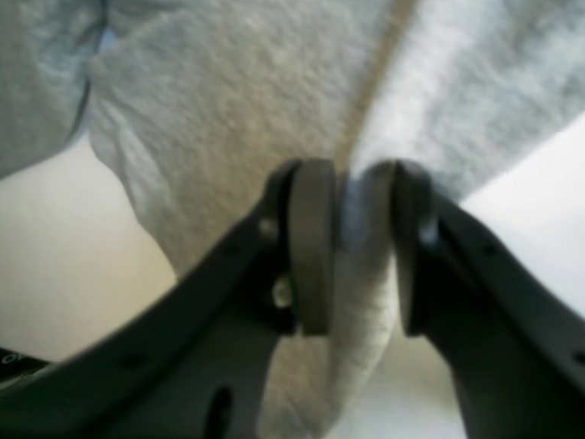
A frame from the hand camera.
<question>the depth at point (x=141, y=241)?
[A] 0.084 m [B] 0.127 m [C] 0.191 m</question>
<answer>[C] 0.191 m</answer>
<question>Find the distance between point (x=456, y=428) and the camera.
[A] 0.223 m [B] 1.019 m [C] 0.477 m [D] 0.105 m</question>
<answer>[D] 0.105 m</answer>
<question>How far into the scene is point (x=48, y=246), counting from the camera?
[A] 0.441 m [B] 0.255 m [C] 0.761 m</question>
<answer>[B] 0.255 m</answer>
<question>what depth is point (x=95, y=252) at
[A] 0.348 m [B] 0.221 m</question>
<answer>[B] 0.221 m</answer>
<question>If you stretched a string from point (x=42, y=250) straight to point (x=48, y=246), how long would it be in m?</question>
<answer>0.010 m.</answer>
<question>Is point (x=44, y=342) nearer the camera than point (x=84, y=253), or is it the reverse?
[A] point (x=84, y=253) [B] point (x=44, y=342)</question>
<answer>[A] point (x=84, y=253)</answer>
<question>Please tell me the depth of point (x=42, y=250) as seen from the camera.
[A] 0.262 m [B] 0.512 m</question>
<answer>[A] 0.262 m</answer>
